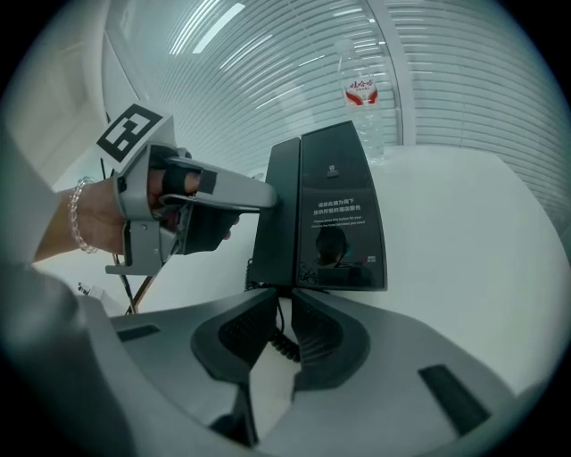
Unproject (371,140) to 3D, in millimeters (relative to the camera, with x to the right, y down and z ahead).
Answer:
(158, -156, 200)

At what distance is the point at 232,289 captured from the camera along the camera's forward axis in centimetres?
18.5

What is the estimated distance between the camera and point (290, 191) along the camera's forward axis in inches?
5.58

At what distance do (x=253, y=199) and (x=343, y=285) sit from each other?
106mm

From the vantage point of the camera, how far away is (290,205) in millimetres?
135

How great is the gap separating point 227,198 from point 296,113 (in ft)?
1.244

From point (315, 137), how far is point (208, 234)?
180mm

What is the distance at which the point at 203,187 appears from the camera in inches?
4.02

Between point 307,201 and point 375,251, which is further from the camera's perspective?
point 307,201

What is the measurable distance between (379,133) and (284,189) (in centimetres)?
21.2

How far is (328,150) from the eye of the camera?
0.446ft

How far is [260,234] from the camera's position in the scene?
142mm

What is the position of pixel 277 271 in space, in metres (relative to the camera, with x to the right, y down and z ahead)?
(-0.007, 0.042, 0.118)

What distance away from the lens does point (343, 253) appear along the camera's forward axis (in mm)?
98

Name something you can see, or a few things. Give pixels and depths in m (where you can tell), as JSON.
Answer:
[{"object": "coiled cord", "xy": [287, 346]}, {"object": "handset", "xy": [284, 214], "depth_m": 0.136}]

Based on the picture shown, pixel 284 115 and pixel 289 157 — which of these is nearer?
pixel 289 157

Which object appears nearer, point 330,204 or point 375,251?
point 375,251

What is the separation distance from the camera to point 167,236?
0.329ft
